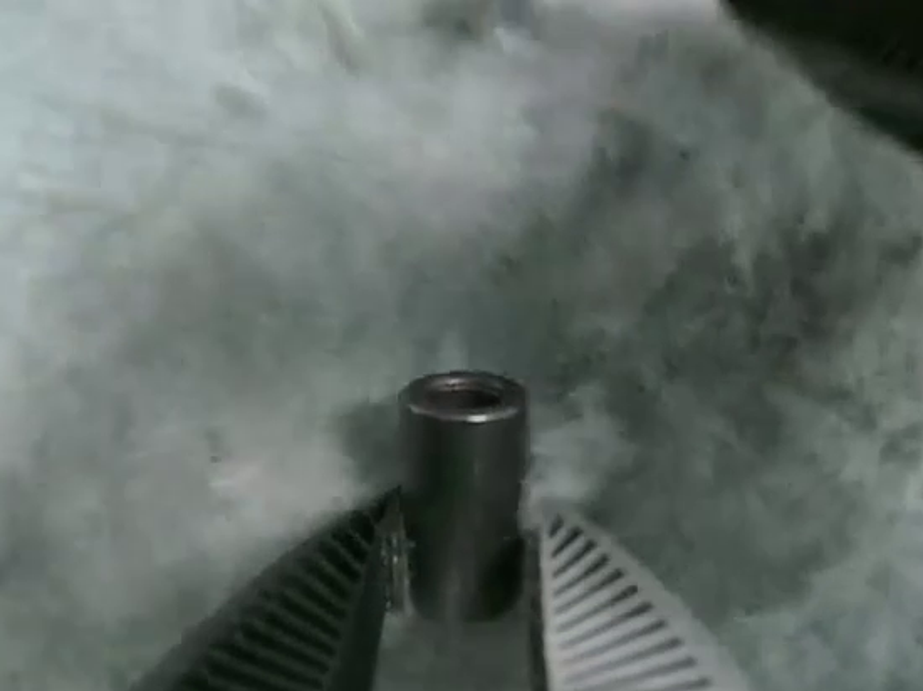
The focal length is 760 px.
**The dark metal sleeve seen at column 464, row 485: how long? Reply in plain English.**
The object referred to as the dark metal sleeve seen at column 464, row 485 is roughly 1.5 inches long.

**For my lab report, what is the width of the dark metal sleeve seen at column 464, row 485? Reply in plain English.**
The physical width of the dark metal sleeve seen at column 464, row 485 comes out to 0.7 inches.

